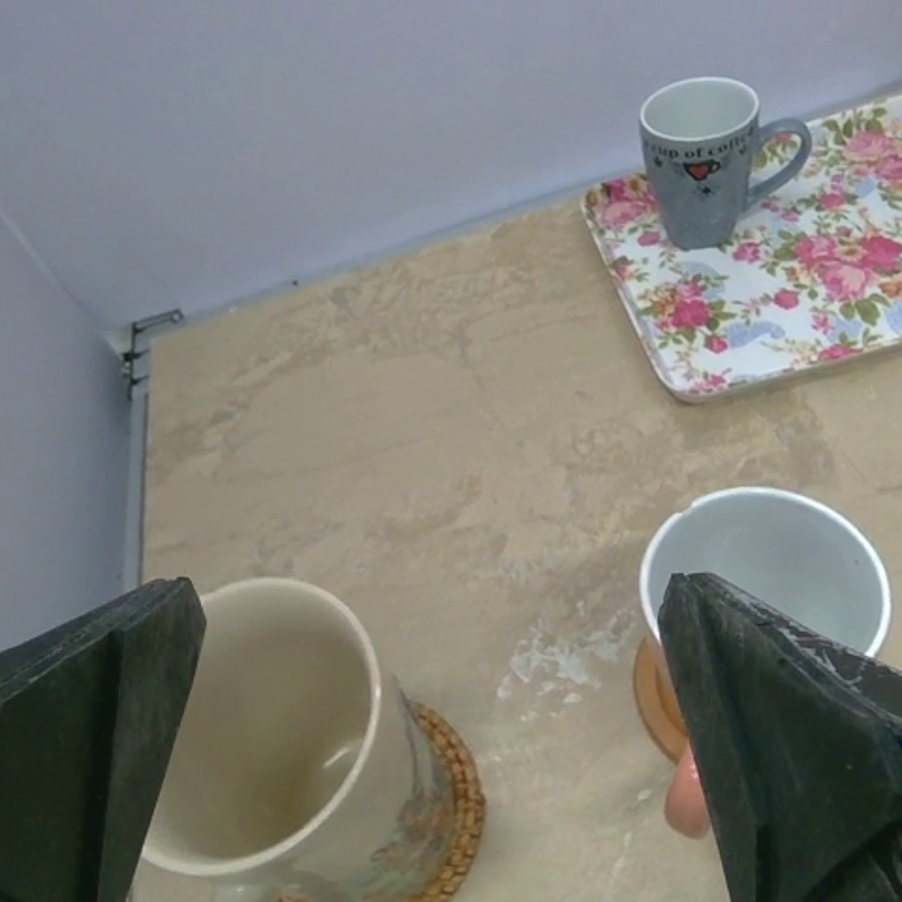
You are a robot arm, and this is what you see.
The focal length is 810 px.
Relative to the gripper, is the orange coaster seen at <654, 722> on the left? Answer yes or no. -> No
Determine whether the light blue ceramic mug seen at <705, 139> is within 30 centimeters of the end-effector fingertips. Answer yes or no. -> No
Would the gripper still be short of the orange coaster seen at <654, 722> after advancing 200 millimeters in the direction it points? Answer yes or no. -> No
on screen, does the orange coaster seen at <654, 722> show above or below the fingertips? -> Below
